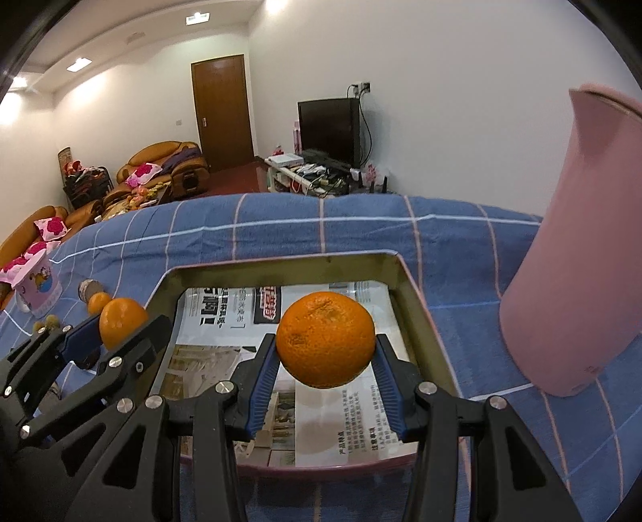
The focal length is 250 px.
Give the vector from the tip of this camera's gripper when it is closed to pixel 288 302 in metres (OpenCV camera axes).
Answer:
(-0.031, -0.014, 0.082)

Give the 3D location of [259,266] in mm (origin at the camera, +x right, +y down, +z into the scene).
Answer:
(-52, -8, 199)

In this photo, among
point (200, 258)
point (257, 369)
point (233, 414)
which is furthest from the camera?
point (200, 258)

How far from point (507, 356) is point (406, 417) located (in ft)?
0.516

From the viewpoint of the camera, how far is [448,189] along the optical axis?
1.005 metres

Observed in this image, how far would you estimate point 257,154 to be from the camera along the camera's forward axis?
3.963 metres

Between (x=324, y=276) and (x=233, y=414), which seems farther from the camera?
(x=324, y=276)

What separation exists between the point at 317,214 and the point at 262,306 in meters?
0.102

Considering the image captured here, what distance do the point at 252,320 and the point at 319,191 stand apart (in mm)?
1280

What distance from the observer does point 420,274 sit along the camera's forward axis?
0.219 meters

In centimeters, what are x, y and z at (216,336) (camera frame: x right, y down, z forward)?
(-8.8, 5.0, 18.8)

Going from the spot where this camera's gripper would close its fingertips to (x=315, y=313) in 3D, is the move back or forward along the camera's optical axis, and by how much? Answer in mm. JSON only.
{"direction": "back", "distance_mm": 24}

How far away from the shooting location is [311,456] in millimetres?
116

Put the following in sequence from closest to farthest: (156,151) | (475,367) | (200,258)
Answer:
(475,367)
(200,258)
(156,151)

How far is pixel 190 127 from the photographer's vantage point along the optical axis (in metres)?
3.071

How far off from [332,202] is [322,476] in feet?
0.744

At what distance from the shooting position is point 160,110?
103.02 inches

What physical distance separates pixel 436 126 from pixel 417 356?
115.6 centimetres

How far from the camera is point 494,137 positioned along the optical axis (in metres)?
0.675

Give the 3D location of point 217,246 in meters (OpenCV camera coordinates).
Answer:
(-0.110, -0.031, 0.239)

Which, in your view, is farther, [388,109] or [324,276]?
[388,109]

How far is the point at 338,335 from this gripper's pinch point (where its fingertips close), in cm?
3.4

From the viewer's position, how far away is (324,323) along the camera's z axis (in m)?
0.101

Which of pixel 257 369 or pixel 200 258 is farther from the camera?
pixel 200 258

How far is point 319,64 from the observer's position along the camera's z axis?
1.448 metres

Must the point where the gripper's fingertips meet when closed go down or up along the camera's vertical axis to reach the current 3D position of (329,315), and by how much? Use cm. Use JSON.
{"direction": "up", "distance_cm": 2.0}

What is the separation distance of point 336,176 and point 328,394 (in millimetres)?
1457
